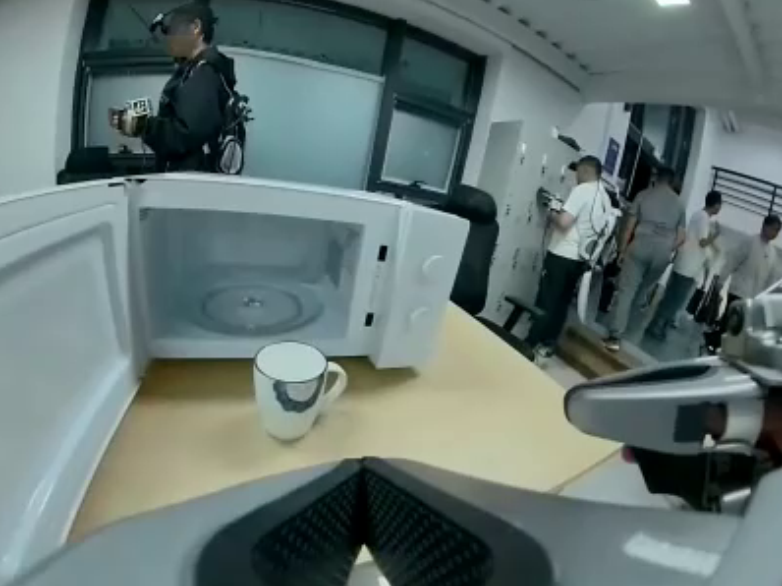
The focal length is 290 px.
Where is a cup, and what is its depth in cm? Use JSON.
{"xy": [291, 392], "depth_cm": 27.6}
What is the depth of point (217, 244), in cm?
57.5
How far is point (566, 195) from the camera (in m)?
2.389
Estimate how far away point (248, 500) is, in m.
0.077
